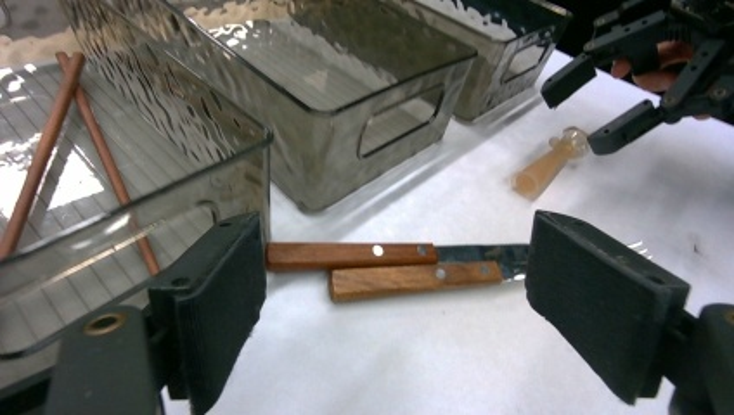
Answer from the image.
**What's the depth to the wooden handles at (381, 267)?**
about 0.213m

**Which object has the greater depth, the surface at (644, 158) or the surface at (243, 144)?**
the surface at (644, 158)

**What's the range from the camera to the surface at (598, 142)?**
about 0.252m

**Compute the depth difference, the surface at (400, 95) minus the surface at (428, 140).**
about -0.075m

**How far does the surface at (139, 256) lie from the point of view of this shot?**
about 0.196m

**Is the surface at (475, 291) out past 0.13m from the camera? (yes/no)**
yes

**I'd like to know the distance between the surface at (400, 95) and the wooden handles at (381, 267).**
about 0.101m

